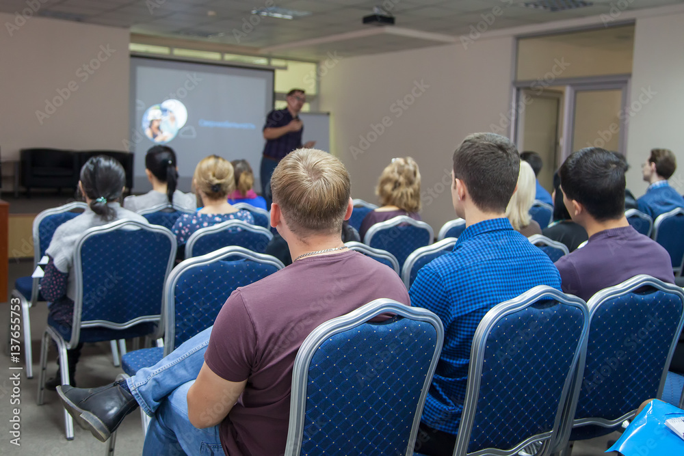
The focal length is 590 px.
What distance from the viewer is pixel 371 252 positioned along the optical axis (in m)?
2.27

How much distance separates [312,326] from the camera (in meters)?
1.18

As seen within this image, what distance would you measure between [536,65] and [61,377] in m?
7.56

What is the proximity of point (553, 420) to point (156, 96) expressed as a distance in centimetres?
916

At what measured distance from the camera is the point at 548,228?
296cm

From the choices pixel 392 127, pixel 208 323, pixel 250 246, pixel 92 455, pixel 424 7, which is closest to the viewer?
pixel 208 323

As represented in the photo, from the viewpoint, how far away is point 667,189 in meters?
4.71

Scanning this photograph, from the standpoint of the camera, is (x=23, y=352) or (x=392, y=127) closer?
(x=23, y=352)

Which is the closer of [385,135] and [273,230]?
[273,230]

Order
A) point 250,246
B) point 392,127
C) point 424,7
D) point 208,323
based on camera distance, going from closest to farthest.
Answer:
point 208,323 < point 250,246 < point 424,7 < point 392,127

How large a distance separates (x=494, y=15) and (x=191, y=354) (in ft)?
23.6

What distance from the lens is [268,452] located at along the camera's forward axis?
123 centimetres

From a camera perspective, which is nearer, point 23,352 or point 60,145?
point 23,352

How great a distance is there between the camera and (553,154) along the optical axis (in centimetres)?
840

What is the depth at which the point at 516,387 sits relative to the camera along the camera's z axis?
4.78ft

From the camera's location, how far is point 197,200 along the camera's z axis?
379 cm

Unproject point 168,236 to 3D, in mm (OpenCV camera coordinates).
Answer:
(-752, 39, 2557)

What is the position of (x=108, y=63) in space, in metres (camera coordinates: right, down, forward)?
(-3.69, -2.59, 9.30)

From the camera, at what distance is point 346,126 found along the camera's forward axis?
37.6 ft

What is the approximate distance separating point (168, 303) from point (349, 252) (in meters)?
0.76

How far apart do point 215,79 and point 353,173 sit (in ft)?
10.2

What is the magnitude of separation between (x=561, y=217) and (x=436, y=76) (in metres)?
7.10

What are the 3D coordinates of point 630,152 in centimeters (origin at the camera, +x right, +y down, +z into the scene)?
(356, -94, 727)
